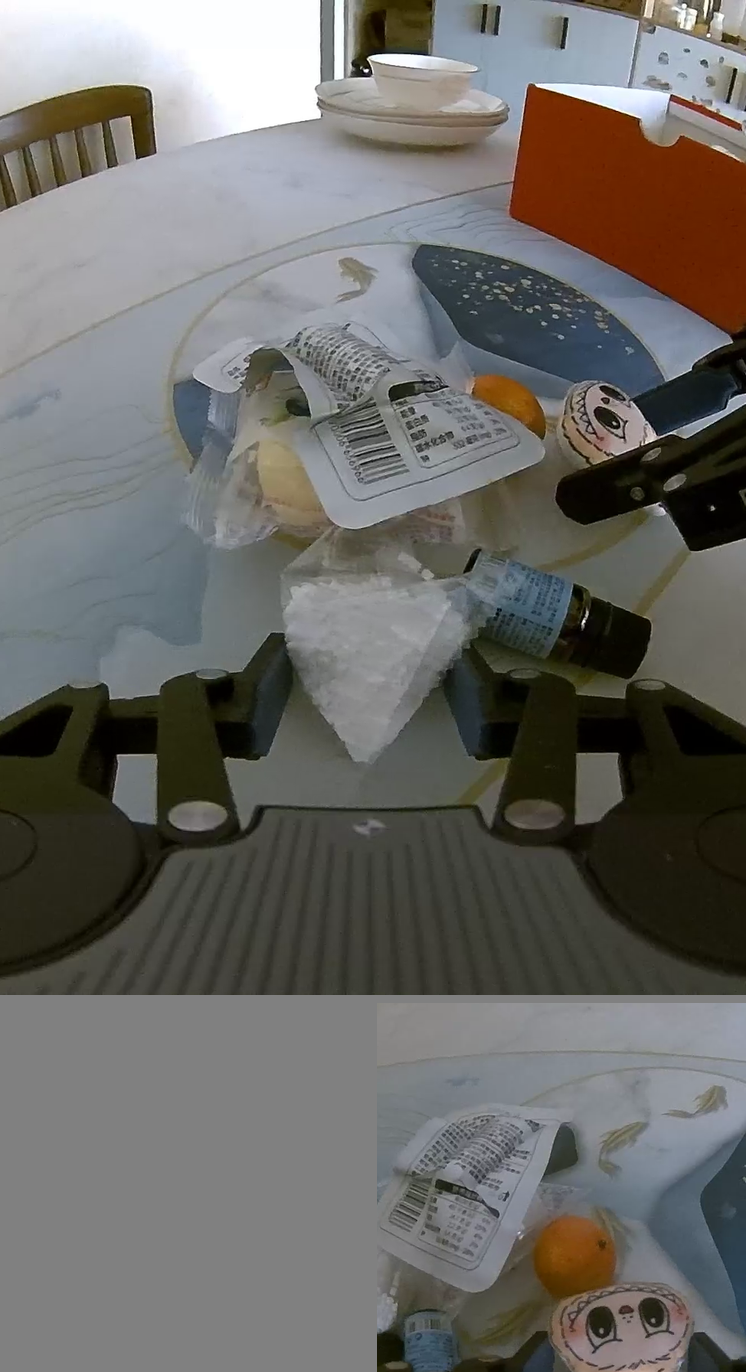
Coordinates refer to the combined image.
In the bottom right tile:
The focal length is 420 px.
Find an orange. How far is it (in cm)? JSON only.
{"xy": [575, 1255], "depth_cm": 16.1}
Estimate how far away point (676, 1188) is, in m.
0.22
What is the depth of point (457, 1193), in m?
0.16
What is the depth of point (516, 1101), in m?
0.28
